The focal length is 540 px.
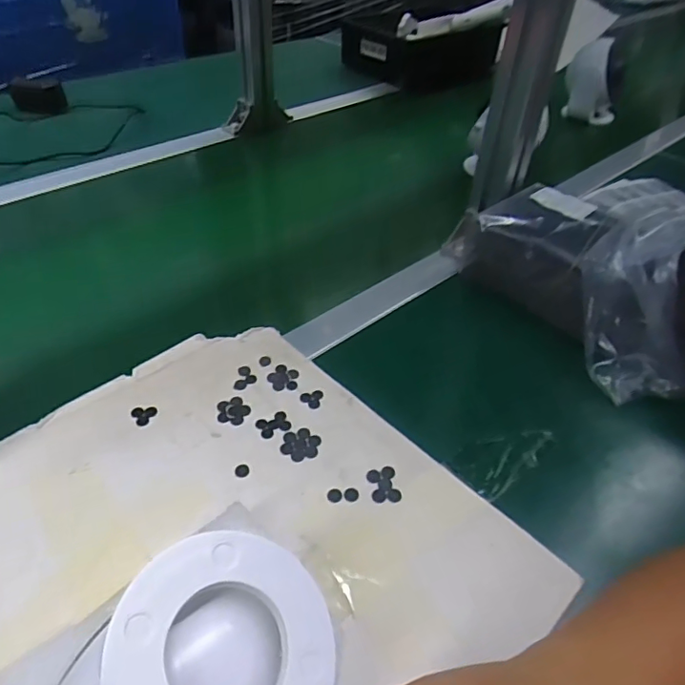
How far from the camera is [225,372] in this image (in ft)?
1.50

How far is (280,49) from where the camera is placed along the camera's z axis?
1.47 meters

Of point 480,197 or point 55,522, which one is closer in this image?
point 55,522

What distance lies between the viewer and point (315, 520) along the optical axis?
0.36 meters

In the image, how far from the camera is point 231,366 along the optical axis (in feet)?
1.52

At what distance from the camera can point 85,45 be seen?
3.574 feet

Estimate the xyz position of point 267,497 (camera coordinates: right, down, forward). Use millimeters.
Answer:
(-52, 108, 376)

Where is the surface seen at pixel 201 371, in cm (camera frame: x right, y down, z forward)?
(-11.9, 2.5, 45.6)

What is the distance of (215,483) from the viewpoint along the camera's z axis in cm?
38.2

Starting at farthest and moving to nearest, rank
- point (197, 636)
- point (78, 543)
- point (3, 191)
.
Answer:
point (3, 191) → point (78, 543) → point (197, 636)

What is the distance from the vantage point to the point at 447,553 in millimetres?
356

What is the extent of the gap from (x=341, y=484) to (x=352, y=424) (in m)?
0.06

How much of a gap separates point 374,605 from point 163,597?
6.56 inches

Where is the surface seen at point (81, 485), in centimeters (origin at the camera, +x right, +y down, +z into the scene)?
(-18.0, 9.8, 37.3)

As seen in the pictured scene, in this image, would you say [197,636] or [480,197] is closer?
[197,636]

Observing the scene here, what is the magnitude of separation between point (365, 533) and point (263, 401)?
138 millimetres

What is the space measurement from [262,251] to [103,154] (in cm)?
33.3

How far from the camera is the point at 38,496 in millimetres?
365

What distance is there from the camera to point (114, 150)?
2.528 ft

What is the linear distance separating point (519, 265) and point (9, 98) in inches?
33.79

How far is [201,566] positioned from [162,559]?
0.59 inches

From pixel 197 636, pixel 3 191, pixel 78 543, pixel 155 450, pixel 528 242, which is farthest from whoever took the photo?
pixel 3 191

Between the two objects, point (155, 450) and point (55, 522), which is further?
point (155, 450)
